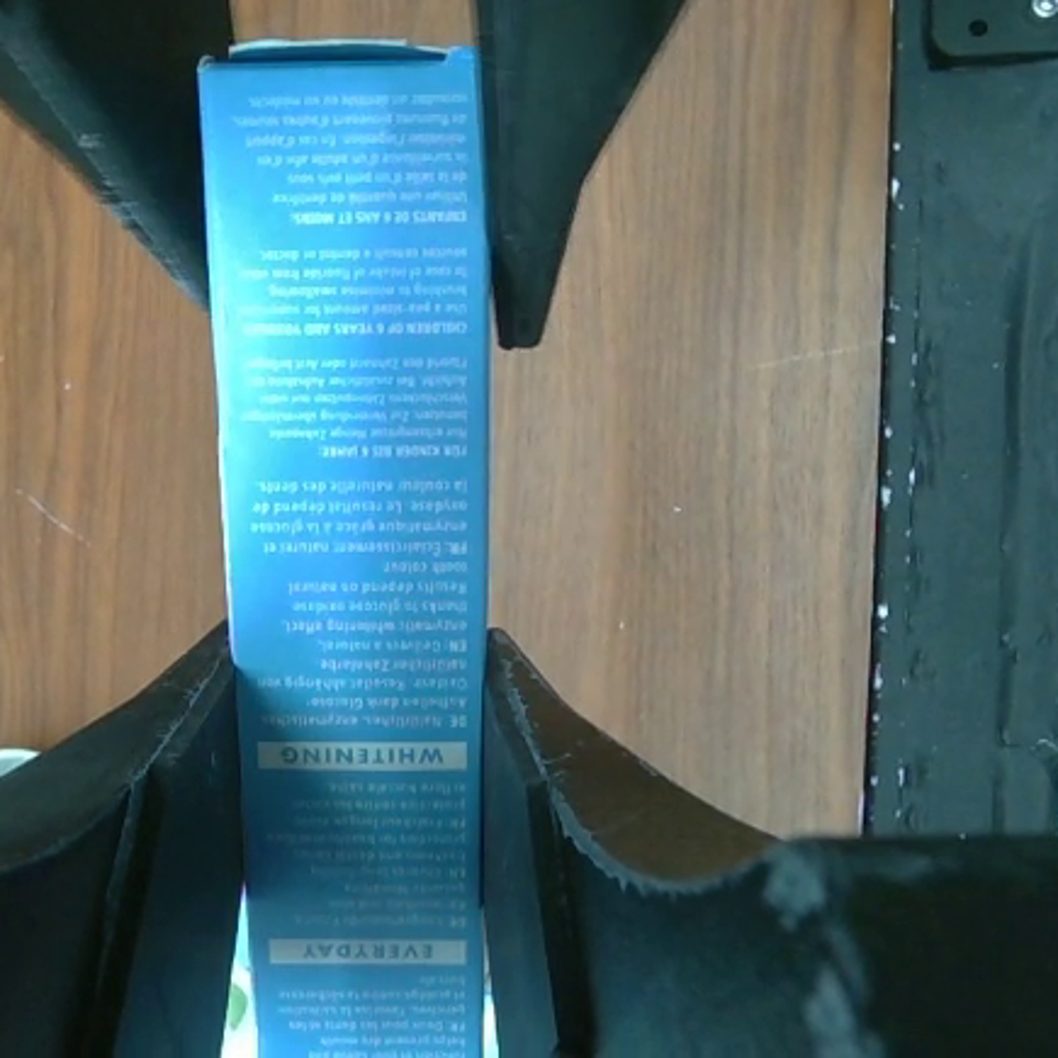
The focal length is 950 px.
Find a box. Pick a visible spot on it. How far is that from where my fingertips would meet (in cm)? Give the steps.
Where the fingertips would meet: pixel (366, 639), depth ≈ 14.8 cm
Box: pixel (341, 147), depth ≈ 10.7 cm
Forward = object depth − fingertip depth = 10.7 − 14.8 = -4.1 cm
Right of the fingertips ≈ -0.1 cm
Down from the fingertips ≈ -6.2 cm
Distance = √(forward² + right² + down²) = √((-4.1)² + (-0.1)² + (-6.2)²) = 7.4 cm
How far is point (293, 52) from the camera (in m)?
0.107
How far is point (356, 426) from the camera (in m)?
0.114
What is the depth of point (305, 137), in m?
0.107
